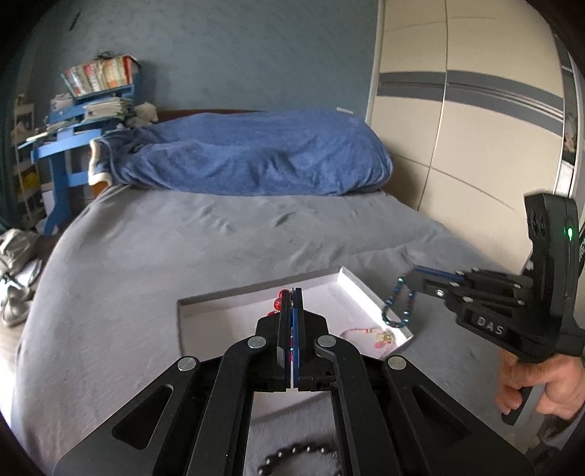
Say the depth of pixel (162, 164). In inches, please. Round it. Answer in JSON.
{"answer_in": 29}
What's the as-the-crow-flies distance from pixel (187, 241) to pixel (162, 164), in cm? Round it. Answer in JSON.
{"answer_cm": 48}
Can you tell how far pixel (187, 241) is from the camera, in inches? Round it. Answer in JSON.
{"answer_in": 19}
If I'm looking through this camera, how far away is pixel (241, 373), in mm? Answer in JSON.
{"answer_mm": 62}
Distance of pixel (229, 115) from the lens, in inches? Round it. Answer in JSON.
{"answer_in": 40}
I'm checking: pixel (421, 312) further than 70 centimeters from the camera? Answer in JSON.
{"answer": false}
